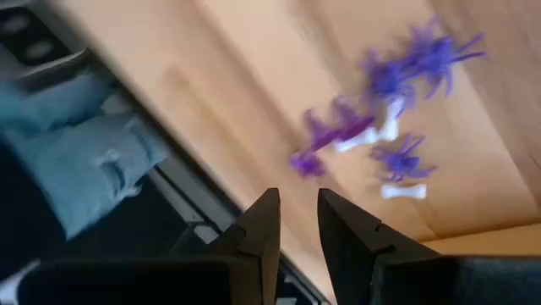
Question: Estimate depth: the spot at pixel (511, 129). Use inches.
Answer: 4.7

Question: Find the real distance, not the image one, between the spot at pixel (511, 129) and the spot at pixel (268, 106). Use inches.
Answer: 4.7

Question: Find the depth of the spot at pixel (521, 281). Use inches.
Answer: 1.3

Question: depth check: the spot at pixel (462, 119) beyond the spot at pixel (243, 77)?
Answer: no

Question: Along the viewing direction, how far away is the spot at pixel (268, 106)? Use inches.
Answer: 6.4

Question: Compute the depth of the spot at pixel (69, 82) in camera coordinates. Use inches.
Answer: 7.9

Question: What's the camera depth reading for the spot at pixel (438, 206)? Use inches.
Answer: 6.2

Question: Please estimate how far the spot at pixel (243, 77) lies from the spot at pixel (438, 206). Use inches.
Answer: 5.3

